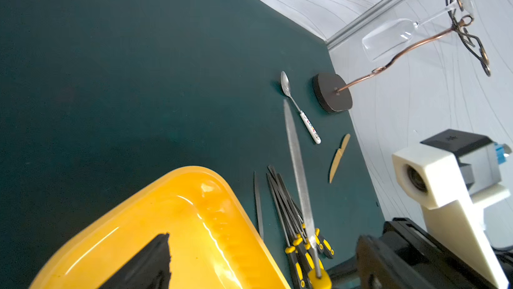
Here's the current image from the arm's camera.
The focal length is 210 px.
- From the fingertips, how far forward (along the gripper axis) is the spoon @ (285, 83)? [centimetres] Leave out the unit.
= 40.2
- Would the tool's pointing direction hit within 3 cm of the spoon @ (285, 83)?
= No.
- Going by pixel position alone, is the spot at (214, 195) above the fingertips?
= Yes.
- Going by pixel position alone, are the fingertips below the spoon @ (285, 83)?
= Yes.
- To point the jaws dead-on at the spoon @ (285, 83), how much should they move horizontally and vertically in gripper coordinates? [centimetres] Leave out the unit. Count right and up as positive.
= [4.0, -3.8]
